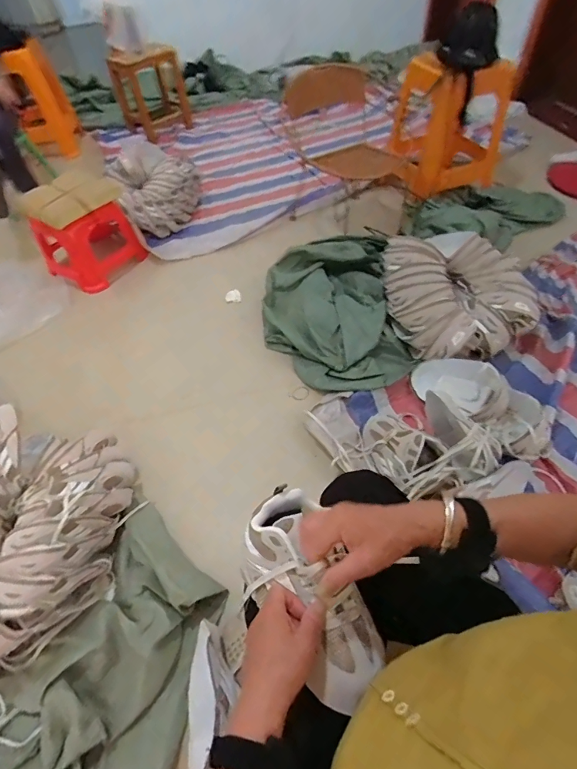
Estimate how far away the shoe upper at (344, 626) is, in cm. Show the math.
Edge pixels: (255, 508), (354, 709)
Real span ≈ 26.6 cm
Span in pixels = √((354 − 255)² + (709 − 508)²) = 224 px
Focal length ≈ 390 px
Distance = focal length × real span ÷ span in pixels = 390 × 26.6 ÷ 224 = 46.3 cm
